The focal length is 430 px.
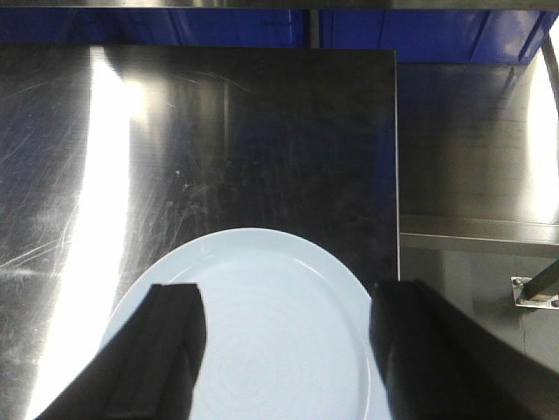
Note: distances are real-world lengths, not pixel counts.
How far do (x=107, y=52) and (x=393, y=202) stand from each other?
12.58 inches

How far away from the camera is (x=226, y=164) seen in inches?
14.31

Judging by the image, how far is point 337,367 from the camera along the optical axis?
27.1 centimetres

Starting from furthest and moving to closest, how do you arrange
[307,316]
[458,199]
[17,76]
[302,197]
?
1. [458,199]
2. [17,76]
3. [302,197]
4. [307,316]

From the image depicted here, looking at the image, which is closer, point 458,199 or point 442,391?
point 442,391

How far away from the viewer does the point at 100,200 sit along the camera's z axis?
1.162 ft

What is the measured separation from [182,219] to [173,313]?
0.823 ft

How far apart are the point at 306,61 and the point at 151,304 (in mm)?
361

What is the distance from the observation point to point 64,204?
0.354 meters

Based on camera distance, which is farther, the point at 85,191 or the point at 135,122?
the point at 135,122

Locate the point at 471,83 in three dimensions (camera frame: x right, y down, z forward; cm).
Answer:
(41.7, -24.4, 94.5)

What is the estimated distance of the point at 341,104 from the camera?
15.28 inches

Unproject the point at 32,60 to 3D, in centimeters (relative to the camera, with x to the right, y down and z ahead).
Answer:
(-24.7, -13.7, 44.5)

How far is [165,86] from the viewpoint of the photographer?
0.416 m

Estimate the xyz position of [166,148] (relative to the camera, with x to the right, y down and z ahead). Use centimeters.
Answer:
(-9.6, -4.2, 37.7)

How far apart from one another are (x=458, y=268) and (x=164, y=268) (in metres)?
0.825

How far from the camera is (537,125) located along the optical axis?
869mm

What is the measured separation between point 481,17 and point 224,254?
77.6 cm

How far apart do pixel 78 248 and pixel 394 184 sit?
0.247 meters

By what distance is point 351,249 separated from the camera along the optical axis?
1.039 feet

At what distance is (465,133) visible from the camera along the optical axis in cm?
87.8

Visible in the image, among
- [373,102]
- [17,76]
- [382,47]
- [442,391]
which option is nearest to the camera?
[442,391]

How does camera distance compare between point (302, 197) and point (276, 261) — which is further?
point (302, 197)
